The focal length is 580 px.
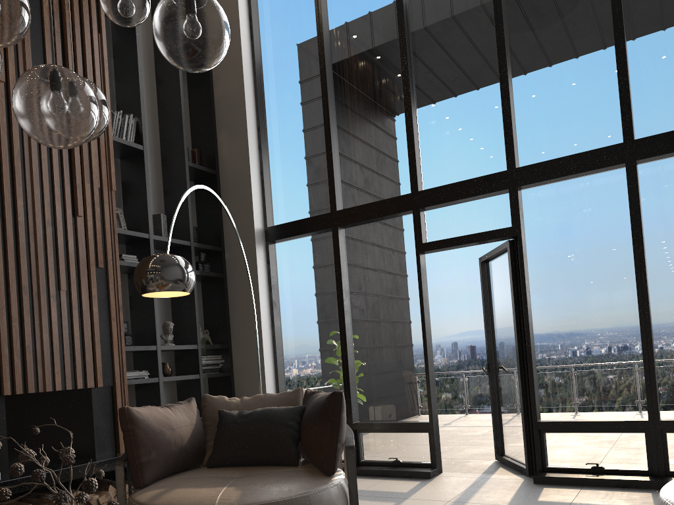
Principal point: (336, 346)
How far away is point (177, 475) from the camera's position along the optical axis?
12.1 ft

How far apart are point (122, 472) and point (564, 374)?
3342 mm

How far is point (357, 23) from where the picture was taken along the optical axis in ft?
18.1

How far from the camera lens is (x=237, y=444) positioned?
3.83m

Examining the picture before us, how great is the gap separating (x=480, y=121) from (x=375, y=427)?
2.85 meters

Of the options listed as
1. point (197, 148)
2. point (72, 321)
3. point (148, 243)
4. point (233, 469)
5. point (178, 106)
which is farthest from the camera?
point (197, 148)

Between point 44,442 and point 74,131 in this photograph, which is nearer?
point 74,131

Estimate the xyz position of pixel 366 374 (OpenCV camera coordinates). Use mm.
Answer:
(288, 272, 5533)

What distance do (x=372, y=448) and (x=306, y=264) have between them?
1958mm

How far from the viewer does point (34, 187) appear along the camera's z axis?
417cm

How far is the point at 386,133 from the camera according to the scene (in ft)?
17.6

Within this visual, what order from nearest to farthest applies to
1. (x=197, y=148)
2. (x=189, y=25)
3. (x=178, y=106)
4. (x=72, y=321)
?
(x=189, y=25) → (x=72, y=321) → (x=178, y=106) → (x=197, y=148)

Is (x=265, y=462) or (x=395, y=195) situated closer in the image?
(x=265, y=462)

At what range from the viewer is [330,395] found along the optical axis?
350cm

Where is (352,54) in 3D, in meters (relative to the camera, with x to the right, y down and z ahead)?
(0.15, -2.82, 5.56)

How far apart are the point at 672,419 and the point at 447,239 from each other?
2.21 m

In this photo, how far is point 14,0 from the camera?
1866 mm

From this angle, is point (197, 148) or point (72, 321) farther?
point (197, 148)

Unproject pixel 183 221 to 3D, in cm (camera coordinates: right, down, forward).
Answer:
(-152, -125, 574)

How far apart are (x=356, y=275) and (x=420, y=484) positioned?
2.06m

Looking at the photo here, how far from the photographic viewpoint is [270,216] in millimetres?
6077

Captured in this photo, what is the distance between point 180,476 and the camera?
3.66 m

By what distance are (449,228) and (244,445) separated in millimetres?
2652
